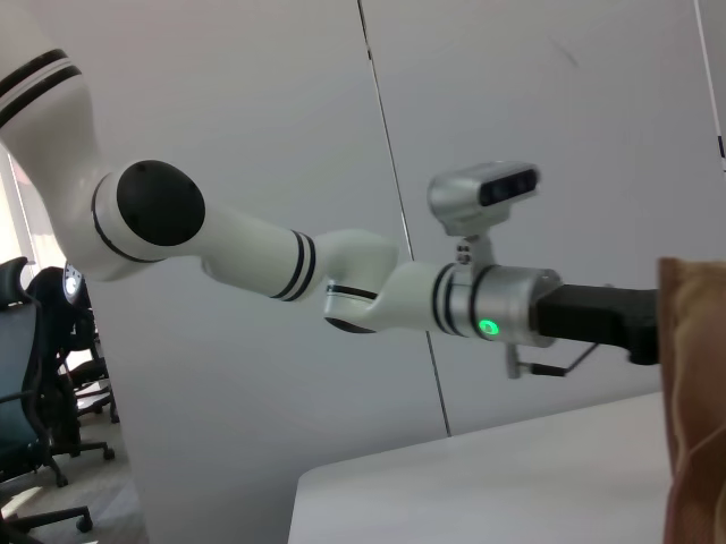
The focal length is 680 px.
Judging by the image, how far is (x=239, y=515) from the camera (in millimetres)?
860

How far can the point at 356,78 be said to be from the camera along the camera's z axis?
2.693 ft

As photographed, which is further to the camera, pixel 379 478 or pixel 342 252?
pixel 379 478

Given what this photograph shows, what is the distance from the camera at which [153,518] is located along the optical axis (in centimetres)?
85.4

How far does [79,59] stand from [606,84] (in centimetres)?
62.3

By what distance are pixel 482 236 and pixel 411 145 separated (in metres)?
0.35

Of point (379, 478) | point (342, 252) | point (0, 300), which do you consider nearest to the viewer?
point (342, 252)

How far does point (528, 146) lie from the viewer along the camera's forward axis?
0.85 m

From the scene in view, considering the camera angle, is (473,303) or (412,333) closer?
(473,303)

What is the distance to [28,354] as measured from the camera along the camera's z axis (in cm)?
287.7

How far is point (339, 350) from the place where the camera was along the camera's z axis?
85.3 centimetres

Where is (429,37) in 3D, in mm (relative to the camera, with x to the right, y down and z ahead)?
(70, -282, 824)

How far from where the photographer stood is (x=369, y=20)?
81.6 centimetres

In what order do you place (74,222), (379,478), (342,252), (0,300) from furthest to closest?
(0,300)
(379,478)
(342,252)
(74,222)

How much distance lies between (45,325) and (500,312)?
3.29 m

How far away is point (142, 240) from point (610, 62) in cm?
63.6

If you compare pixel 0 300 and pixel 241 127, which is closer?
pixel 241 127

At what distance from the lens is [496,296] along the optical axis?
0.49 metres

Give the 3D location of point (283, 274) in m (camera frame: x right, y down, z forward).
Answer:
(-0.067, 0.001, 0.522)

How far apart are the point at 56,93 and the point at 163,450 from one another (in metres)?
0.53

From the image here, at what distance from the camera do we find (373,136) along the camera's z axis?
0.83 metres

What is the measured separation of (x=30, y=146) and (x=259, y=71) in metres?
0.41

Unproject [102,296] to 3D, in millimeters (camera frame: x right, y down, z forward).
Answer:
(-322, 27, 831)
